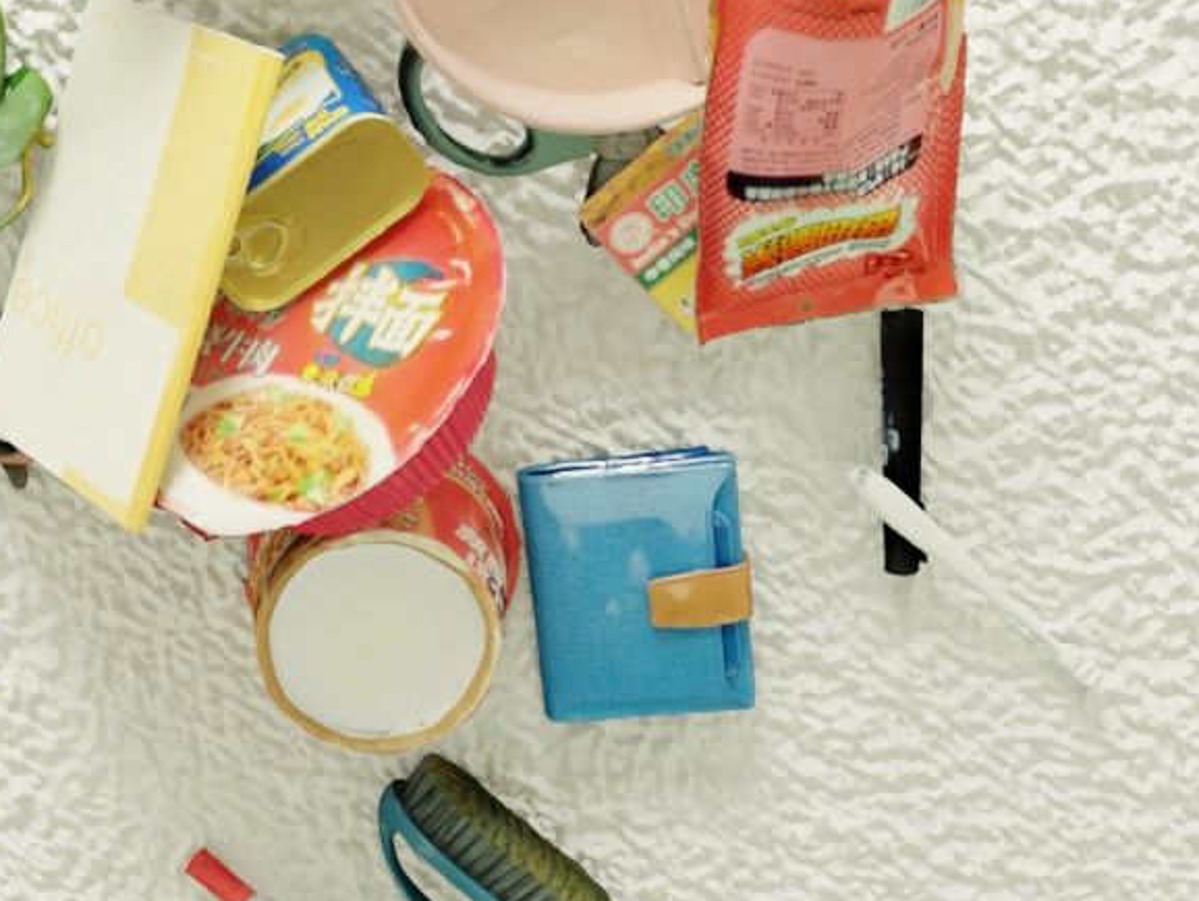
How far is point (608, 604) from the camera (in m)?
0.897
